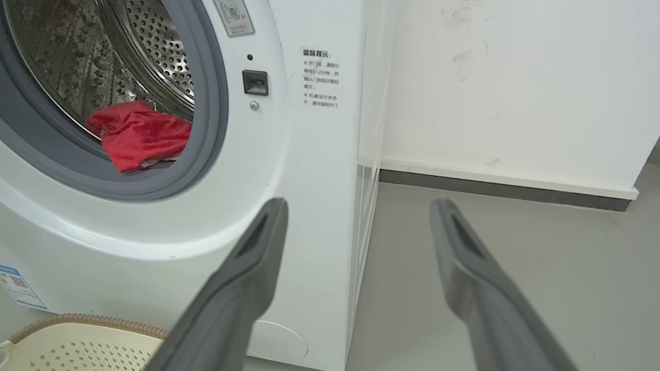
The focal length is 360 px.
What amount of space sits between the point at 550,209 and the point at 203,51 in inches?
37.05

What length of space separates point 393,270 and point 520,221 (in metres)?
0.379

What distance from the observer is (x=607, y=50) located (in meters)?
0.729

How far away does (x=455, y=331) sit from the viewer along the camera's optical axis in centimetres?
65.1

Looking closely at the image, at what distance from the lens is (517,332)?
6.6 centimetres

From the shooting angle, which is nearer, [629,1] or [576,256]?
[629,1]

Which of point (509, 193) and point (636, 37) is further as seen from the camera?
point (509, 193)

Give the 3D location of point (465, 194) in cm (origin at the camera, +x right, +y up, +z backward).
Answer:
(37.7, -2.4, -99.3)

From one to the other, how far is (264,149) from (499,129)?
71.0 cm

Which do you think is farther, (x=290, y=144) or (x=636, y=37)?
(x=636, y=37)

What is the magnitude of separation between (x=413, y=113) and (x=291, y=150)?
2.092ft

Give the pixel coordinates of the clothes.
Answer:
(138, 133)

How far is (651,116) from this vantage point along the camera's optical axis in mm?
775

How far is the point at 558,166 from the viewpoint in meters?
0.892

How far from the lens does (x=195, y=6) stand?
1.016 ft

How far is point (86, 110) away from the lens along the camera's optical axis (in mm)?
576

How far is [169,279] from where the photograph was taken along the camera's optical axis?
20.06 inches

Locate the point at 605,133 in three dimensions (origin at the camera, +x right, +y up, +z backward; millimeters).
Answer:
(660, 125, -821)
